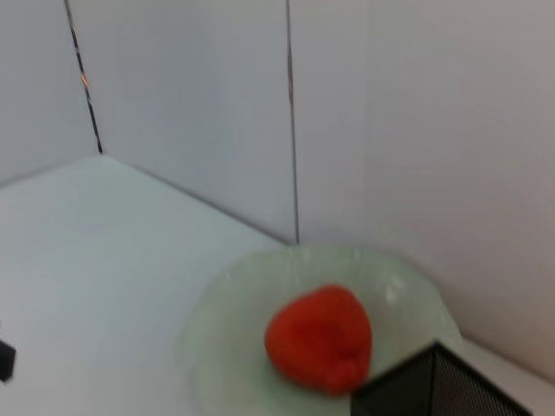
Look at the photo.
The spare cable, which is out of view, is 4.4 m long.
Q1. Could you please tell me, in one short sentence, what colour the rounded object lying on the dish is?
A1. The rounded object is red.

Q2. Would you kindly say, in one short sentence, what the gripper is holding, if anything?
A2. The gripper doesn't appear to be holding anything.

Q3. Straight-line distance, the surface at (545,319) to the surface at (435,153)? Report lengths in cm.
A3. Estimated: 15.5 cm.

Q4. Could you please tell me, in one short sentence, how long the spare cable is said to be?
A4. The spare cable is said to be 4.4 m long.

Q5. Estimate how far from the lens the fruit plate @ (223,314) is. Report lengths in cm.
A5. Depth: 51.0 cm.

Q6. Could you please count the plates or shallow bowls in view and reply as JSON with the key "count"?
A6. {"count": 1}

